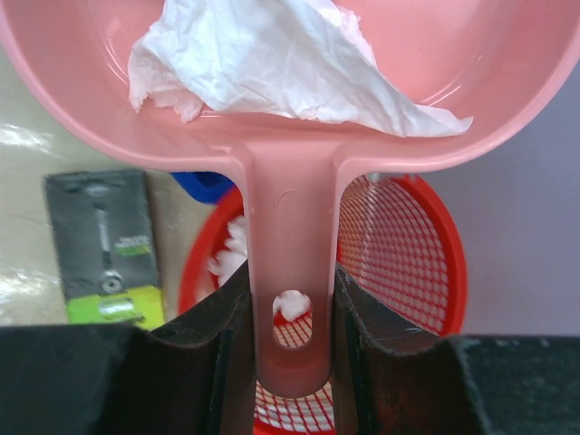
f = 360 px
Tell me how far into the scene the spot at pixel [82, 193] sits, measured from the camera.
It's 14.8 inches away.
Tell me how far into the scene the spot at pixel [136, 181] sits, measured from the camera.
It's 15.4 inches away.
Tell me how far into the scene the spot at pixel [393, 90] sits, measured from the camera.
It's 3.8 inches away.
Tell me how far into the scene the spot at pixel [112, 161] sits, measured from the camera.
It's 17.0 inches away.
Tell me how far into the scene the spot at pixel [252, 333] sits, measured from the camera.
It's 3.0 inches away.
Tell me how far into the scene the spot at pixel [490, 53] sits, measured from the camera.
It's 4.1 inches away.
